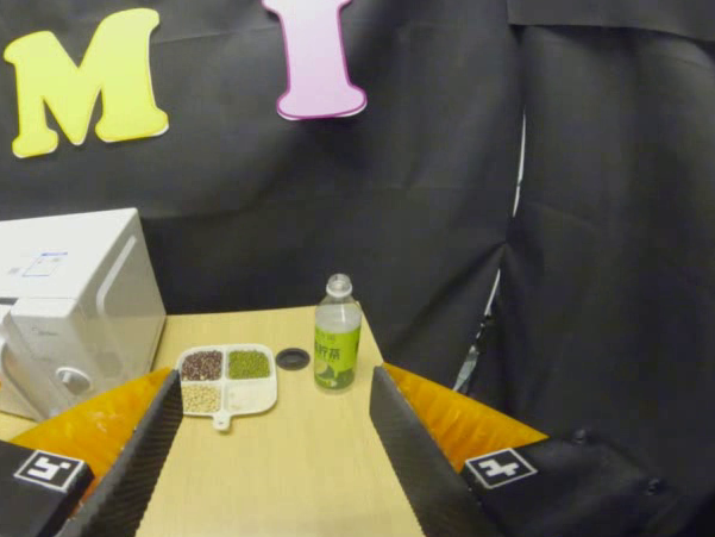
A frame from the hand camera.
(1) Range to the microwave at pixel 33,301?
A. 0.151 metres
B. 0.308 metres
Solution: B
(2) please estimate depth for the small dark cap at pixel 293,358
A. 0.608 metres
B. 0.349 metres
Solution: A
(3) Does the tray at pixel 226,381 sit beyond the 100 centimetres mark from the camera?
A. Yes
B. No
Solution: B
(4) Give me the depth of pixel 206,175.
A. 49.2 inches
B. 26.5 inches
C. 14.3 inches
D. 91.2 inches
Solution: B
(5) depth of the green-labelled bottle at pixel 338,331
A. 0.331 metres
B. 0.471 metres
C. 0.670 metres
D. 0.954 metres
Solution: B
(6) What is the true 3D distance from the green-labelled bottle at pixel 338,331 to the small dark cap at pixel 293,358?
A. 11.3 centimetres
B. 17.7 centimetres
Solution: B
